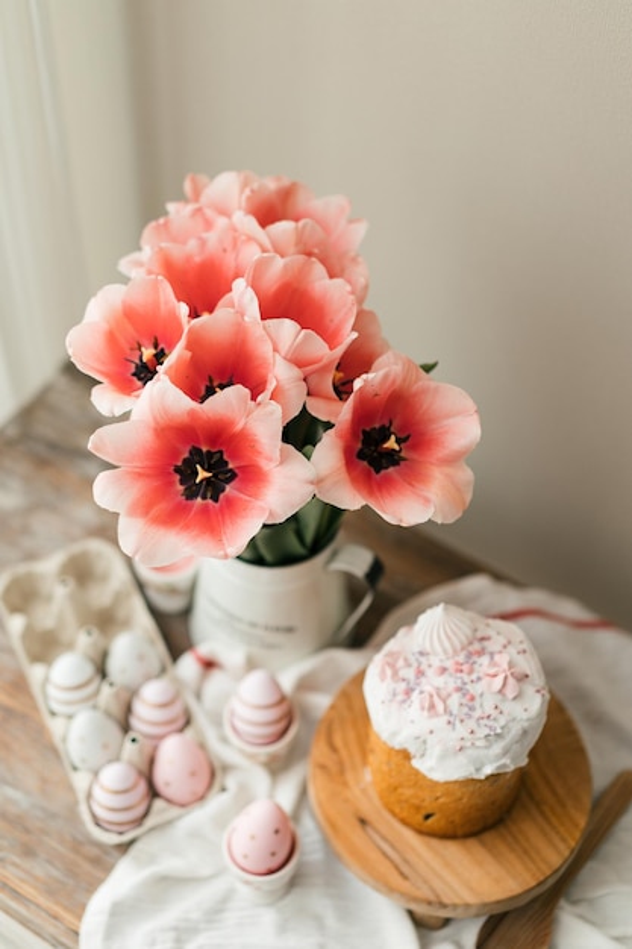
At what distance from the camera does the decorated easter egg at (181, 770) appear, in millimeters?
About 1190 mm
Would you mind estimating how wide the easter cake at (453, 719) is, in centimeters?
About 11.3 cm
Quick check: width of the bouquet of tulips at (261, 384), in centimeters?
About 24.2 cm
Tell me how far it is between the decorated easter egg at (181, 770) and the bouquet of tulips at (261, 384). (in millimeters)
About 302 mm
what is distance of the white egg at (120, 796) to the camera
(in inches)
About 46.2 in
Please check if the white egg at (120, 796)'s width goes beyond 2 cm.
Yes
